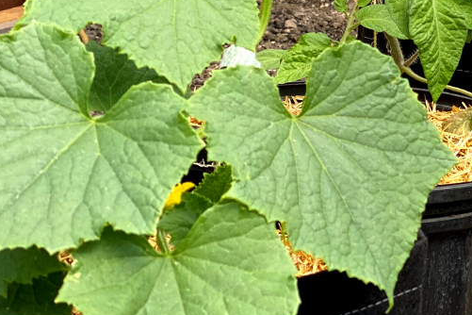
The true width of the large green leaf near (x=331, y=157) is 15.0 cm.
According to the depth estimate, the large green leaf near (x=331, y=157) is 88.0 cm from the camera.
